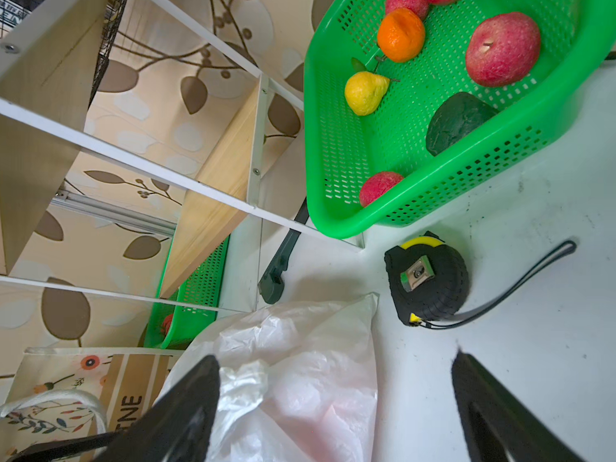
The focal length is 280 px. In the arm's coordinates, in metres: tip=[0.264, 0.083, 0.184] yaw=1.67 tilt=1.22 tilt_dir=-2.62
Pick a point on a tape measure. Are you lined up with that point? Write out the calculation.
Tape measure: at (424, 265)
Where the gripper would land if it went straight down: (519, 383)
Gap right in the picture ≈ -0.035 m
Gap up in the picture ≈ 0.083 m
Picture right, in the arm's axes = (cos(yaw), sin(yaw)) = (cos(1.67), sin(1.67)) = (-0.099, 0.995)
Picture up, in the arm's axes = (-sin(yaw), cos(yaw)) = (-0.995, -0.099)
Move = gap right × picture right + gap up × picture up = -0.035 × (-0.099, 0.995) + 0.083 × (-0.995, -0.099) = (-0.079, -0.043) m
New position = tip + move = (0.264, 0.083) + (-0.079, -0.043) = (0.185, 0.040) m
Length of the move = √((-0.079)² + (-0.043)²) = 0.090 m
Lined up (within 0.02 m)? 0.090 ≥ 0.02, so no
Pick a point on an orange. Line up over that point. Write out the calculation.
Orange: at (402, 31)
Where the gripper would land if it went straight down: (519, 383)
Gap right in the picture ≈ 0.002 m
Gap up in the picture ≈ 0.359 m
Picture right, in the arm's axes = (cos(yaw), sin(yaw)) = (cos(1.67), sin(1.67)) = (-0.099, 0.995)
Picture up, in the arm's axes = (-sin(yaw), cos(yaw)) = (-0.995, -0.099)
Move = gap right × picture right + gap up × picture up = 0.002 × (-0.099, 0.995) + 0.359 × (-0.995, -0.099) = (-0.357, -0.034) m
New position = tip + move = (0.264, 0.083) + (-0.357, -0.034) = (-0.093, 0.049) m
Length of the move = √((-0.357)² + (-0.034)²) = 0.359 m
Lined up before moving (within 0.02 m)? 0.359 ≥ 0.02, so no
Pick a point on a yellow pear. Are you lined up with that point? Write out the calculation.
Yellow pear: at (364, 91)
Where the gripper would land if it went straight down: (519, 383)
Gap right in the picture ≈ -0.072 m
Gap up in the picture ≈ 0.328 m
Picture right, in the arm's axes = (cos(yaw), sin(yaw)) = (cos(1.67), sin(1.67)) = (-0.099, 0.995)
Picture up, in the arm's axes = (-sin(yaw), cos(yaw)) = (-0.995, -0.099)
Move = gap right × picture right + gap up × picture up = -0.072 × (-0.099, 0.995) + 0.328 × (-0.995, -0.099) = (-0.319, -0.104) m
New position = tip + move = (0.264, 0.083) + (-0.319, -0.104) = (-0.055, -0.021) m
Length of the move = √((-0.319)² + (-0.104)²) = 0.336 m
Lined up (within 0.02 m)? 0.336 ≥ 0.02, so no
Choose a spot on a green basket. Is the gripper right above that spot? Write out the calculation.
Green basket: at (578, 4)
Where the gripper would land if it went straight down: (519, 383)
Gap right in the picture ≈ 0.119 m
Gap up in the picture ≈ 0.173 m
Picture right, in the arm's axes = (cos(yaw), sin(yaw)) = (cos(1.67), sin(1.67)) = (-0.099, 0.995)
Picture up, in the arm's axes = (-sin(yaw), cos(yaw)) = (-0.995, -0.099)
Move = gap right × picture right + gap up × picture up = 0.119 × (-0.099, 0.995) + 0.173 × (-0.995, -0.099) = (-0.184, 0.101) m
New position = tip + move = (0.264, 0.083) + (-0.184, 0.101) = (0.080, 0.184) m
Length of the move = √((-0.184)² + 0.101²) = 0.210 m
Lined up (within 0.02 m)? 0.210 ≥ 0.02, so no
